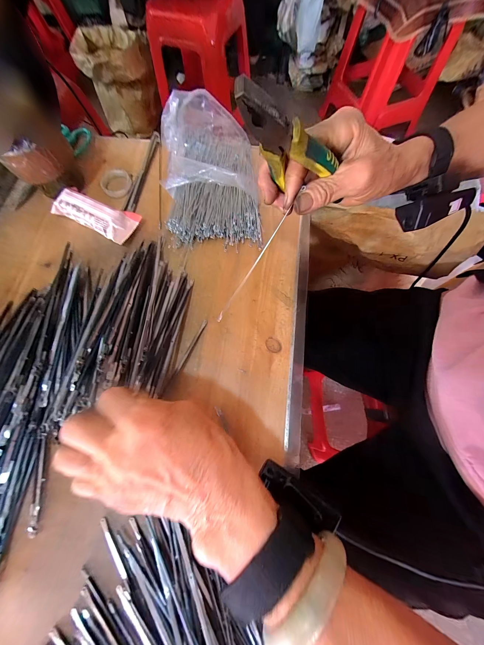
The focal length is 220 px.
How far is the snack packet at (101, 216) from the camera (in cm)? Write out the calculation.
Edges: (54, 200), (134, 231)
True size ≈ 12.5 cm
Size in pixels = sqrt((134 - 54)^2 + (231 - 200)^2) = 86 px
Distance = focal length * true size / size in pixels = 220 * 12.5 / 86 = 32.0 cm
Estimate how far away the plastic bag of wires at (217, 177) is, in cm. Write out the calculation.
Edges: (204, 89), (215, 238)
True size ≈ 21.3 cm
Size in pixels = sqrt((215 - 204)^2 + (238 - 89)^2) = 149 px
Distance = focal length * true size / size in pixels = 220 * 21.3 / 149 = 31.4 cm
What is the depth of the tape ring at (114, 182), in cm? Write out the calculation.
Edges: (99, 184), (132, 184)
True size ≈ 5.2 cm
Size in pixels = 132 - 99 = 33 px
Distance = focal length * true size / size in pixels = 220 * 5.2 / 33 = 34.7 cm
